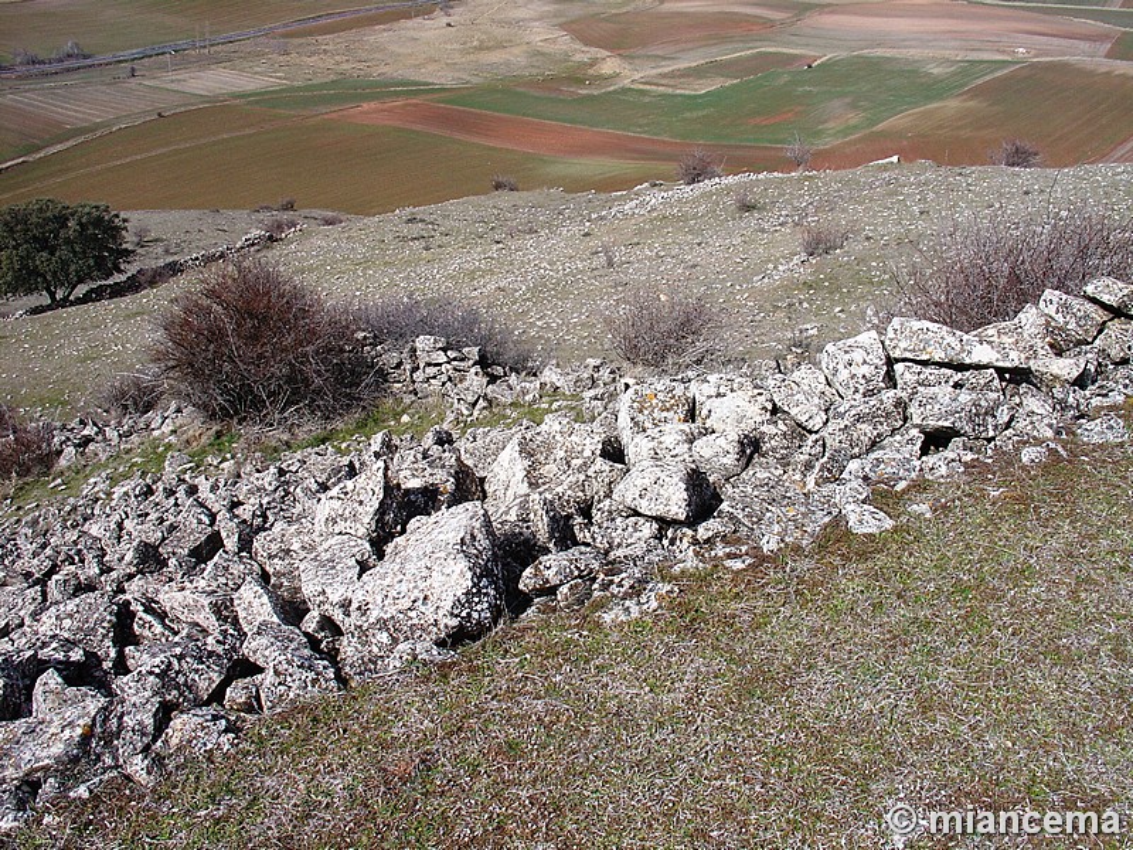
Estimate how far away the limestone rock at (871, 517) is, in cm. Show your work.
Edges: (845, 521), (894, 521)
True size: about 33.0 cm
Size in the image = 894 - 845 = 49 px
Focal length: about 890 px
Distance = focal length * true size / size in the image = 890 * 33.0 / 49 = 599.4 cm
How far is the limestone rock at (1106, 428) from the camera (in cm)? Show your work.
Edges: (1077, 433), (1127, 429)
True size: about 37.6 cm
Size in the image = sqrt((1127 - 1077)^2 + (433 - 429)^2) = 50 px
Distance = focal length * true size / size in the image = 890 * 37.6 / 50 = 669.3 cm
